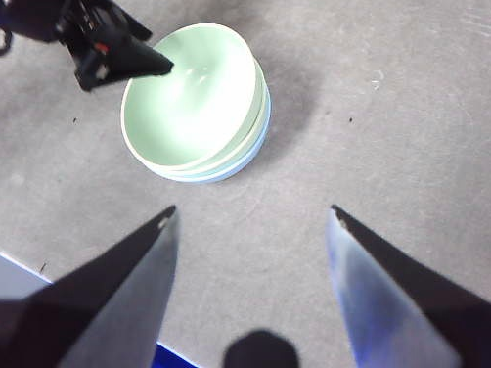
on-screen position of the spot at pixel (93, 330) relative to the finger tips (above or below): Below
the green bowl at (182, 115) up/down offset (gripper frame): Down: 71mm
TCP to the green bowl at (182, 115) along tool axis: 297mm
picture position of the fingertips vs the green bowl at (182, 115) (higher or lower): Lower
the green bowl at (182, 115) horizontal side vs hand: Left
